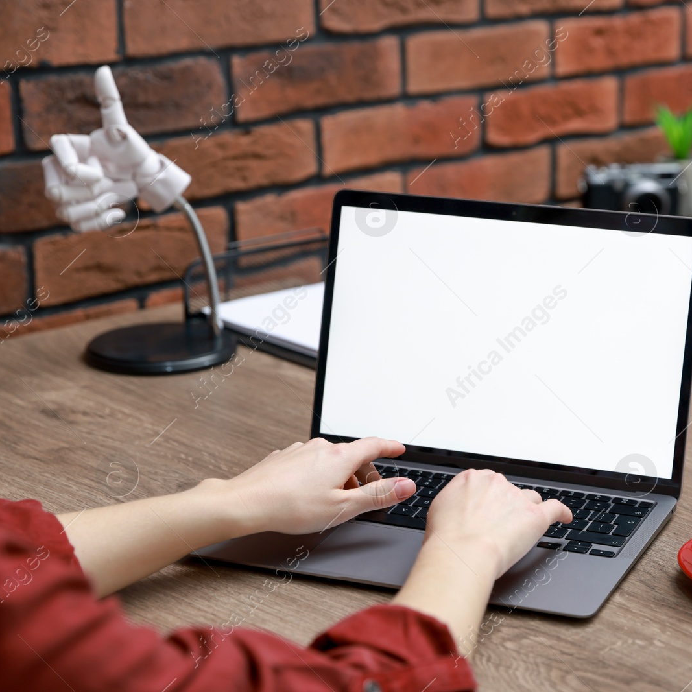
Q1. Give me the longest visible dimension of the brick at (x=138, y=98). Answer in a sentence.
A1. I make the brick at (x=138, y=98) about 0.195 m.

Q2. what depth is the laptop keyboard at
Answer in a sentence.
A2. It's about 1.088 m away.

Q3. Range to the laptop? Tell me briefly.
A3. Estimated at 1.168 m.

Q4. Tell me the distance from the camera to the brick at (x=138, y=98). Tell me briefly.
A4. Roughly 1.526 m from the viewpoint.

